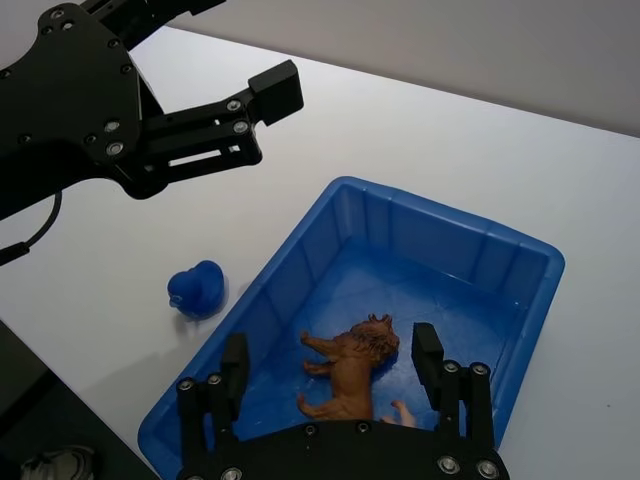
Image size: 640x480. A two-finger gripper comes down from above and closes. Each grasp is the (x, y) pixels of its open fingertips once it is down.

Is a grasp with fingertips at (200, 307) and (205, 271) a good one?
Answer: No

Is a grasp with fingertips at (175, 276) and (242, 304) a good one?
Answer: Yes

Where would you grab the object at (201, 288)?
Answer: [[165, 318], [233, 265]]

